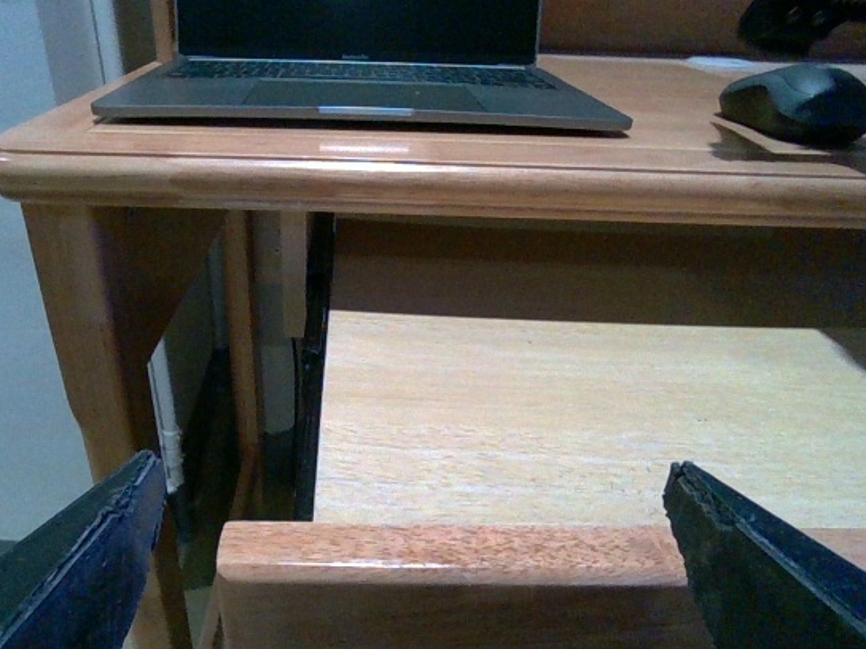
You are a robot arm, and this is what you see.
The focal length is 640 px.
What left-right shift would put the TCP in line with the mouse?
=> Right: 23.8 centimeters.
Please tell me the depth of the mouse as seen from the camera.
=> Around 34.4 centimeters.
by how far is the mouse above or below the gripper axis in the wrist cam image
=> Up: 1.3 centimeters.
